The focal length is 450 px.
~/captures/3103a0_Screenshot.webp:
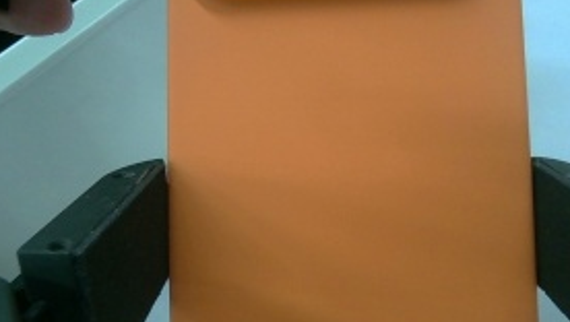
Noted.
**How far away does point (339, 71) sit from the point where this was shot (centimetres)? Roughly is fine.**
About 10 cm

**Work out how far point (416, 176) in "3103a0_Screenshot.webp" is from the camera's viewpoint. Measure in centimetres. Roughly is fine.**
About 9 cm

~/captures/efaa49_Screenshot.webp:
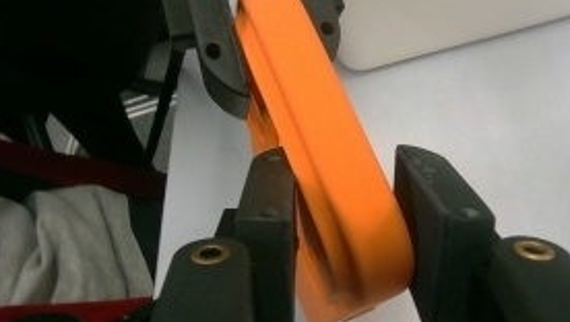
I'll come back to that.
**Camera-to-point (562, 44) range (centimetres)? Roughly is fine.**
About 28 cm

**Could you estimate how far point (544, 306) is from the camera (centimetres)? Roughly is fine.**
About 5 cm

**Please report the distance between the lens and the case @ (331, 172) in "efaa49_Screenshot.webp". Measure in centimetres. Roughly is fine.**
About 9 cm

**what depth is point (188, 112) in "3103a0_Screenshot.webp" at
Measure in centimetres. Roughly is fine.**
About 10 cm

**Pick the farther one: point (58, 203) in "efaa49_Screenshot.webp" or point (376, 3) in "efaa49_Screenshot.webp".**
Point (58, 203) in "efaa49_Screenshot.webp"

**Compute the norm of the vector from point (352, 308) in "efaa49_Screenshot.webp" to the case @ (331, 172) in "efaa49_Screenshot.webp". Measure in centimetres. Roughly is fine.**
About 3 cm

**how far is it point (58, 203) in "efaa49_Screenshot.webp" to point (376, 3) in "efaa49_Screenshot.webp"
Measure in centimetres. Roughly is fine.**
About 29 cm

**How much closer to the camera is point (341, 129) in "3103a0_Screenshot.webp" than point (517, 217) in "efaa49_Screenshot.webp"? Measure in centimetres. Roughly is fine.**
13 cm

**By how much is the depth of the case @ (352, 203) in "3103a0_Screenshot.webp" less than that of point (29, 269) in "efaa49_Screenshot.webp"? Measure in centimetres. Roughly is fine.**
24 cm

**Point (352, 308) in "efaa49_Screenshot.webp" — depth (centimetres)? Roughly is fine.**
About 9 cm

